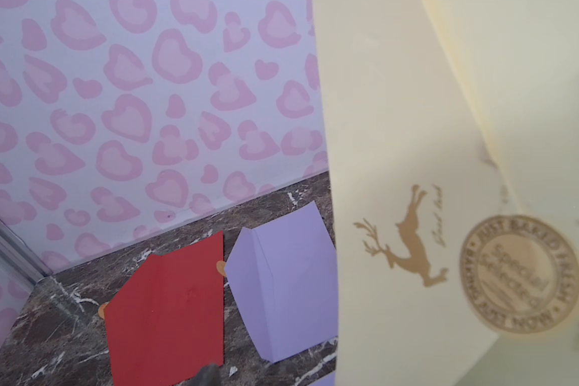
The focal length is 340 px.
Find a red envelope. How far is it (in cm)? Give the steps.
Location: (165, 312)
Edges: (105, 316), (223, 314)
Size in the image = sqrt((223 - 105)**2 + (316 - 314)**2) = 118 px
Real size ~ 16.0 cm
Distance from the camera = focal length * real size / size in the image = 340 * 16.0 / 118 = 46.1 cm
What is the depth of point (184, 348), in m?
0.413
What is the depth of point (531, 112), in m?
0.070
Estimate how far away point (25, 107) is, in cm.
50.0
